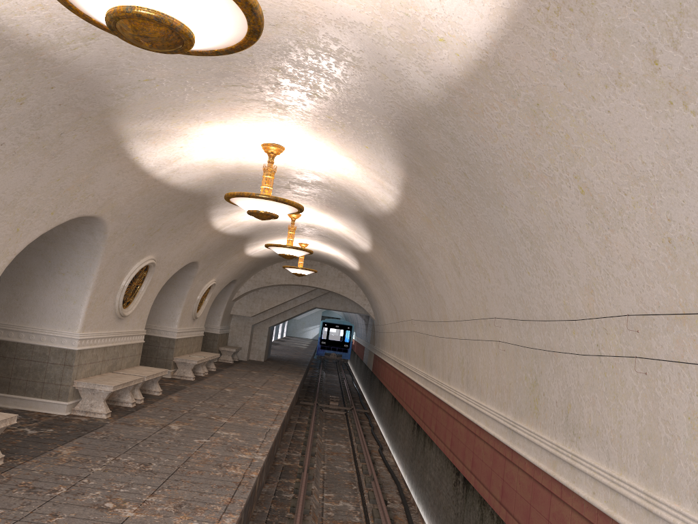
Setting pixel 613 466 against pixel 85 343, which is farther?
pixel 85 343

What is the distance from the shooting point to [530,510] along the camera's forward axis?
5.01 metres

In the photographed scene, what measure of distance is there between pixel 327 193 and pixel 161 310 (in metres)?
7.33

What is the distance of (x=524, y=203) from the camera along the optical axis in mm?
4329

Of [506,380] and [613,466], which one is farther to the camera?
[506,380]

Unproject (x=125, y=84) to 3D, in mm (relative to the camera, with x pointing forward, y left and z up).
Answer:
(5410, 2004, 1589)

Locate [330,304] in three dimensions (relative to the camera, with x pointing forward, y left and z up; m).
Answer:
(24.32, 0.73, -1.71)

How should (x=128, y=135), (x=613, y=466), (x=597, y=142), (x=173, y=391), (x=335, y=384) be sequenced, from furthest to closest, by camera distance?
1. (x=335, y=384)
2. (x=173, y=391)
3. (x=128, y=135)
4. (x=613, y=466)
5. (x=597, y=142)

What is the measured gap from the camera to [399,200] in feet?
24.7

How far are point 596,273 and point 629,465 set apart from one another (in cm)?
114

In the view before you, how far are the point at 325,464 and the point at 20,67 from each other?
1047 cm

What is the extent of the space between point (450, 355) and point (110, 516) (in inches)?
198

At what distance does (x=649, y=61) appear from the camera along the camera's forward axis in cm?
241

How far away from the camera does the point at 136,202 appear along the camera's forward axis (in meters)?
8.49

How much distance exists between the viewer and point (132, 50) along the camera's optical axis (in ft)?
16.0

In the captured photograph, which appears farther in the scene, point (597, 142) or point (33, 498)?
point (33, 498)

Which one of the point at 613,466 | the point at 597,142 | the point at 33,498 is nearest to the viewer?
the point at 597,142

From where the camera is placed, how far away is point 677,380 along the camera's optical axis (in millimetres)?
3047

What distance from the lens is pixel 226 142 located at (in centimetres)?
754

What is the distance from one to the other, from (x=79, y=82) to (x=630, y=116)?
4364 mm

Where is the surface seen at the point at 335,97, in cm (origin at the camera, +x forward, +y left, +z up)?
(547, 12, 149)

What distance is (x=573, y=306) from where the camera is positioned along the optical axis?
13.7 ft

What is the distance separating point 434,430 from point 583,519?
17.9ft
